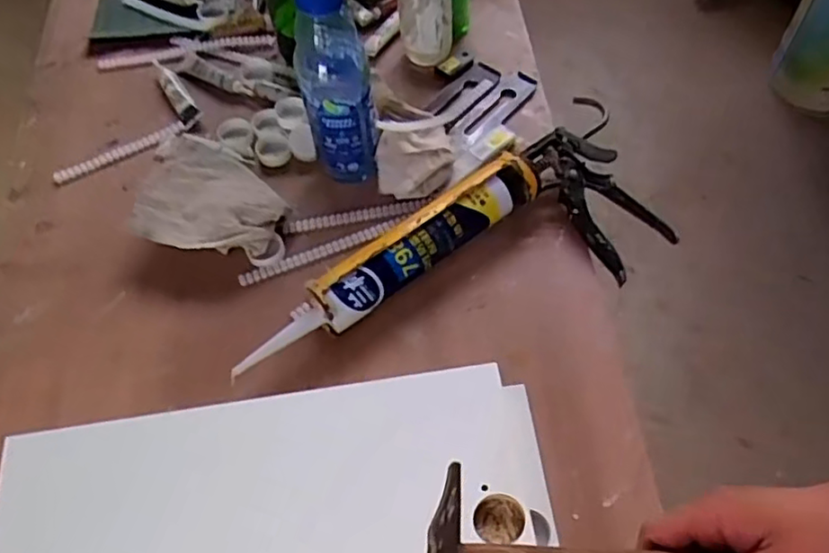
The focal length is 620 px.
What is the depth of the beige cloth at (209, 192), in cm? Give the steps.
Edges: (141, 182), (286, 214)
Physical size ≈ 14.2 cm
Size in the image = √((286 − 141)² + (214 − 182)²) = 148 px
Distance from the camera = focal length × physical size / size in the image = 620 × 14.2 / 148 = 59.5 cm
